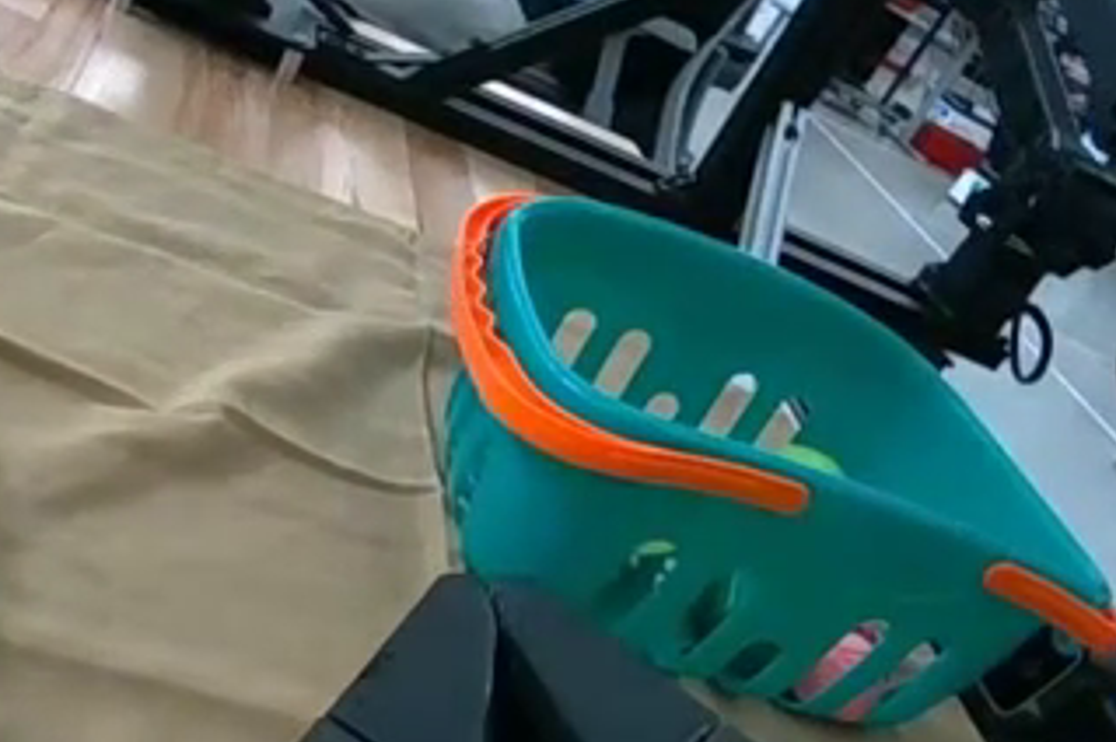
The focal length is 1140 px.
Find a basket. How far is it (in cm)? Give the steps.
Pixel: (834, 589)
Opposite edges: (459, 338), (1032, 624)
Apparent size = sqrt((1032 - 459)^2 + (624 - 338)^2) = 640 px
Actual size ≈ 20.0 cm
Depth = focal length * actual size / apparent size = 1140 * 20.0 / 640 = 35.6 cm
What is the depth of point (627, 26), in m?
0.724
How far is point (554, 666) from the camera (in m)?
0.084
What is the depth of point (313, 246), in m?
0.532
